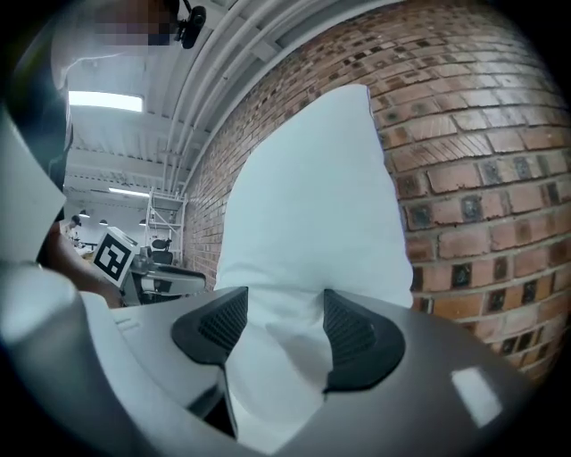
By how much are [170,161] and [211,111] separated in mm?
1334

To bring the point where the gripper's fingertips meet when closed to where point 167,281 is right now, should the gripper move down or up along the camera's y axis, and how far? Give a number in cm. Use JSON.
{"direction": "down", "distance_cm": 3.7}

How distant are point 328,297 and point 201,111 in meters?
1.845

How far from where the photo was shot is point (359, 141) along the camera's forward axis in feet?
0.415

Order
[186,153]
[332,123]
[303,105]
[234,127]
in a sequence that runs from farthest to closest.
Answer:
[186,153] > [234,127] > [303,105] > [332,123]

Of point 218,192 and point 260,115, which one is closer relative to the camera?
point 260,115

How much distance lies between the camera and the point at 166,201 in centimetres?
181.7

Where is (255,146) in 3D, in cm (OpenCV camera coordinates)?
(-15.3, -38.7, 60.6)

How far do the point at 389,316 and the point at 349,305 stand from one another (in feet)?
0.078

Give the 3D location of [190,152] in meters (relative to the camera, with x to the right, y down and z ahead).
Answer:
(-1.612, -1.220, 1.824)

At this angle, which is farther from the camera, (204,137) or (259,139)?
(204,137)

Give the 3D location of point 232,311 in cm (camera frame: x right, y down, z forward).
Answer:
(-3.5, 5.6, 7.5)

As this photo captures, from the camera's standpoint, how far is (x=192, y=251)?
1.387 metres

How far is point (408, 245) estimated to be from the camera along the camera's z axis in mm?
207

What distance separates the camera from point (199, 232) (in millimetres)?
1179

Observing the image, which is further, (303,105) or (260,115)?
(260,115)

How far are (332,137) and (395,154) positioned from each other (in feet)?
0.688

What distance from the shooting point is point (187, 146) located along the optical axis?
1.556 metres

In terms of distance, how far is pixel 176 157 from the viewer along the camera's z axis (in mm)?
1713

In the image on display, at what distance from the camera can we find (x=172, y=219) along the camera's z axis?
221.4 centimetres

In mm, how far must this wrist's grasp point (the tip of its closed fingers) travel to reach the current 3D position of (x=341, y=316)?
55

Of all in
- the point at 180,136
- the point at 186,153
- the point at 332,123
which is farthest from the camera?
the point at 186,153

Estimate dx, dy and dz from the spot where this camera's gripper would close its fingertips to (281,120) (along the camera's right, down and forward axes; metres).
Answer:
(-0.015, -0.497, 0.387)

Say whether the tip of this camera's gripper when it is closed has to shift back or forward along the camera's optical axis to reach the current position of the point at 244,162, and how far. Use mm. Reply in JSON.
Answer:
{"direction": "forward", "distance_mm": 562}

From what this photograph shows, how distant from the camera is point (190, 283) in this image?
190 mm

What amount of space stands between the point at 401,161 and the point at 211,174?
129.4 cm

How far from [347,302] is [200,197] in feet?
5.249
